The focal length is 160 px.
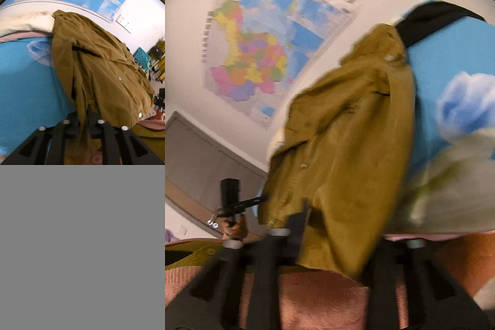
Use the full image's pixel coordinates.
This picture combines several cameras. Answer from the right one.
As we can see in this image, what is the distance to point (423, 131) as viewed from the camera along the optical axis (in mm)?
129

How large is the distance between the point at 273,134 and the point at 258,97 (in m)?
0.347

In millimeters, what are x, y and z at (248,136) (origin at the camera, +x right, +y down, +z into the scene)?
(-734, -262, 1258)

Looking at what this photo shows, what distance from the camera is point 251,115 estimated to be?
0.984m

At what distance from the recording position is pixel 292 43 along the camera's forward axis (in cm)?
48.4

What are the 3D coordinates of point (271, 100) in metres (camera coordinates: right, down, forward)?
(-0.337, -0.379, 0.814)

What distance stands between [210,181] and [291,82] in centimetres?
146.5

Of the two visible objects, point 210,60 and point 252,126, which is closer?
point 210,60

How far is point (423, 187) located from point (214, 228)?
190.2 cm

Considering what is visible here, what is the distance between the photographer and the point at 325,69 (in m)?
0.573

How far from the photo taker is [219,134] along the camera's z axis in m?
1.428

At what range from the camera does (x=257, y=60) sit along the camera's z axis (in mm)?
578

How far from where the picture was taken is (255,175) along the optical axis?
1690mm

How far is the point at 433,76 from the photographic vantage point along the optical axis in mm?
142

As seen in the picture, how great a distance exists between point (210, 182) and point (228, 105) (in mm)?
975

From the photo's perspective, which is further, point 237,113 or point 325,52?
point 237,113

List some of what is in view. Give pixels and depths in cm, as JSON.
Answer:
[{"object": "map", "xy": [260, 58], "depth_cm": 56.6}]
